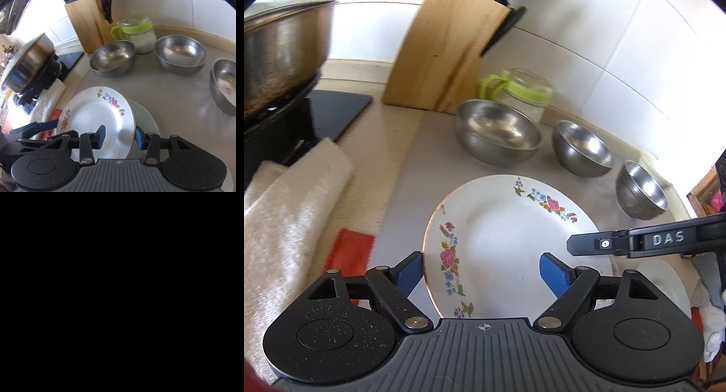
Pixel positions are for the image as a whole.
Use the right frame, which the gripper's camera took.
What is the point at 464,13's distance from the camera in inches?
8.48

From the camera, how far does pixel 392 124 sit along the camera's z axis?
0.279 m

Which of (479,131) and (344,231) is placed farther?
(479,131)

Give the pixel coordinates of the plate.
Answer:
(509, 238)

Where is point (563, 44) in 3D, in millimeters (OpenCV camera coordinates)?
(137, -279, 311)

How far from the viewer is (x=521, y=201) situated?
0.182 metres

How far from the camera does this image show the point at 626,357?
0.128ft

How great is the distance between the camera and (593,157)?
344 millimetres

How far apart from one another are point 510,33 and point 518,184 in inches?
11.63

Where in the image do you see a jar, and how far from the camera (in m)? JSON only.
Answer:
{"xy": [523, 90], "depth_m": 0.289}

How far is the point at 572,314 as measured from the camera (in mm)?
63

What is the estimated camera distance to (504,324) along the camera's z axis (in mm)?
60

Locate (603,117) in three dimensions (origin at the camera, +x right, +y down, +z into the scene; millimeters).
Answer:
(256, -183, 415)

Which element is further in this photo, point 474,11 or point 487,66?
point 487,66

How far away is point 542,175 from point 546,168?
0.069 feet

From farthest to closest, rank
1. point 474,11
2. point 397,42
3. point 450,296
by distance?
1. point 397,42
2. point 474,11
3. point 450,296

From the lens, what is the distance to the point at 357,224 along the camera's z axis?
7.07 inches

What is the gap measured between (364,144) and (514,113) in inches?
8.09

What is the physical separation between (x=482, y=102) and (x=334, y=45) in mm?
341
